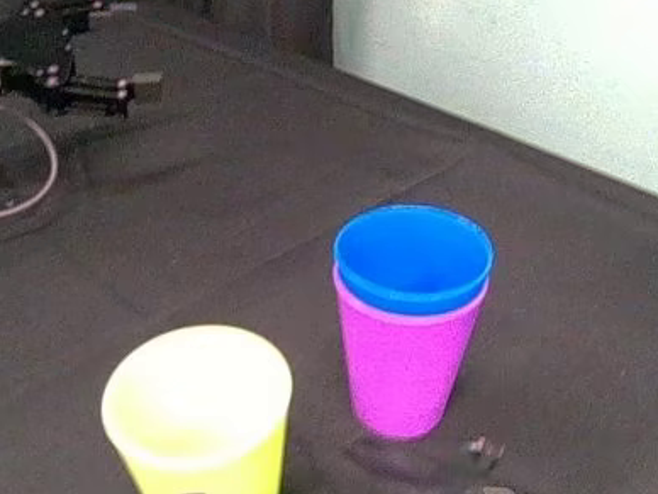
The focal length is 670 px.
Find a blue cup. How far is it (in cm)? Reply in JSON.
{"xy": [414, 260], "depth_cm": 30.4}
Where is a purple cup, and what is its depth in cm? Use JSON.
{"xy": [402, 357], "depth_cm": 26.9}
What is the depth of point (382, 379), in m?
0.283
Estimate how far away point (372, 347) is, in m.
0.272
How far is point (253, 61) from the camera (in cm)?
70.1
